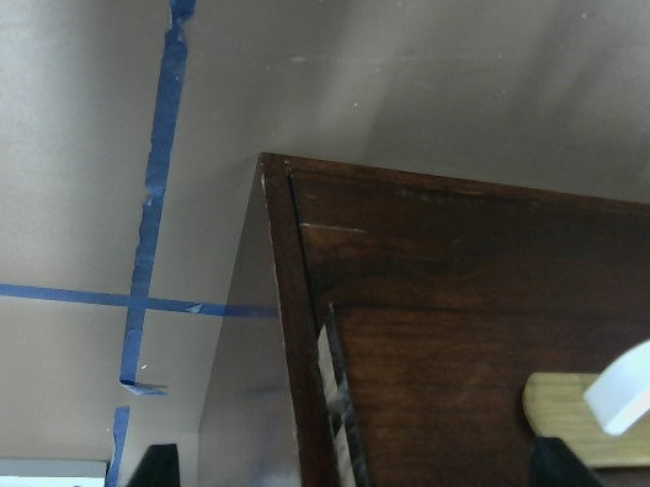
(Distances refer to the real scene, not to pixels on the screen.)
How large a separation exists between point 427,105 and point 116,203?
161 millimetres

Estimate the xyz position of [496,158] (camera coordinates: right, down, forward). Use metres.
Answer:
(0.089, -0.044, 0.299)

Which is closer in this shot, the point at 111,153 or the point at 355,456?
the point at 355,456

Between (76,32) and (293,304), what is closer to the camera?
(293,304)

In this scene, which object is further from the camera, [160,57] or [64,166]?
[64,166]

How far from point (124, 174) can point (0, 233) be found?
76 mm

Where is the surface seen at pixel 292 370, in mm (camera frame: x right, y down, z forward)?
(-10, 41, 182)

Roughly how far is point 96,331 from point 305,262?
186mm

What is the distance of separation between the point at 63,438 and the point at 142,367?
109 mm

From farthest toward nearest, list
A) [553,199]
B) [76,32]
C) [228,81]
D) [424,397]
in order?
[553,199]
[228,81]
[76,32]
[424,397]

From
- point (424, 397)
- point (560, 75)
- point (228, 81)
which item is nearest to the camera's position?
point (424, 397)

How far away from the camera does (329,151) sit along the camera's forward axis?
0.28 m

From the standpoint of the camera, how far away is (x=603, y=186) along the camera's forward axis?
0.32 m

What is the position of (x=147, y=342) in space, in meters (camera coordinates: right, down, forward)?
(-0.113, 0.063, 0.358)

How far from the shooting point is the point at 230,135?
0.27 m

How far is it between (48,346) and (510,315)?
0.28m

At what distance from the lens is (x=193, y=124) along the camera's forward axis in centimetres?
26.1

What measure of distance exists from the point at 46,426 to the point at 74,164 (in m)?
0.24

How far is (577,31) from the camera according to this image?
25.7cm

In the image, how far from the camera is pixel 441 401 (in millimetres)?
178

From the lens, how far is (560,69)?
0.27 metres

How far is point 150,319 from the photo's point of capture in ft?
1.13

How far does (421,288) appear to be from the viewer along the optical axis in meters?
0.22
